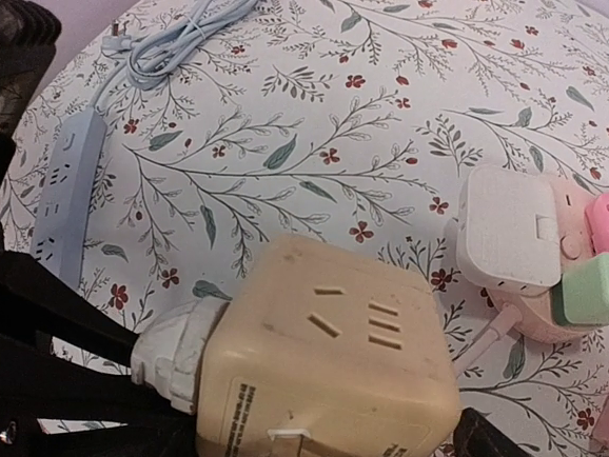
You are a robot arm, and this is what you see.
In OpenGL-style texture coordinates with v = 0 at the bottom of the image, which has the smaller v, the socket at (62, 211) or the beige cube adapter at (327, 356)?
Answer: the beige cube adapter
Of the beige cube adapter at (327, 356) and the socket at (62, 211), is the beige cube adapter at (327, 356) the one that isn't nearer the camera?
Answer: no
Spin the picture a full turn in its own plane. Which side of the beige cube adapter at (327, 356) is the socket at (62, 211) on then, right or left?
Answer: left
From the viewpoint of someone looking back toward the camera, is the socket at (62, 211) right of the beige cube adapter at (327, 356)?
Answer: yes
